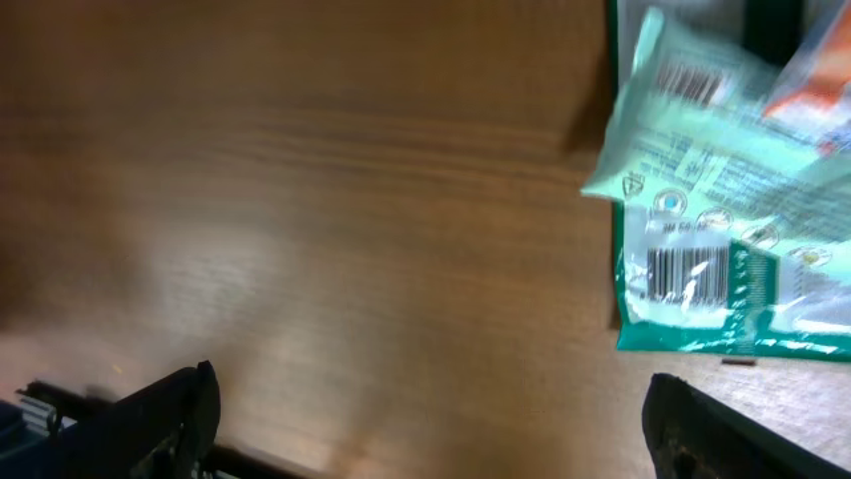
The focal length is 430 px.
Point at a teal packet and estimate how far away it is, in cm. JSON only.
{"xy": [701, 161], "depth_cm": 18.0}
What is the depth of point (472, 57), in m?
0.242
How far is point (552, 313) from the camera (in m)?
0.273
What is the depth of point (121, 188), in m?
0.386
